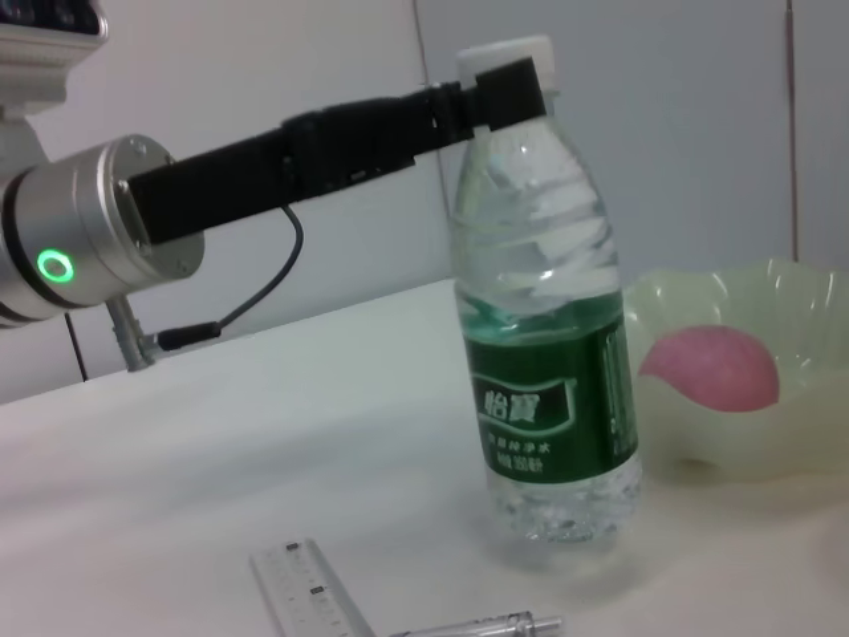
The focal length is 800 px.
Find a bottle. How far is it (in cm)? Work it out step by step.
Pixel: (532, 239)
Edges: (507, 42), (570, 540)
Size in the image = √((570 − 507)² + (540 − 42)²) = 502 px
Physical size ≈ 17.5 cm
Distance from the camera = focal length × physical size / size in the image = 800 × 17.5 / 502 = 27.9 cm
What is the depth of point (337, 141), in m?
0.259
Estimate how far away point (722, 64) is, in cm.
52.6
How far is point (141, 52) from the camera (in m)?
0.672
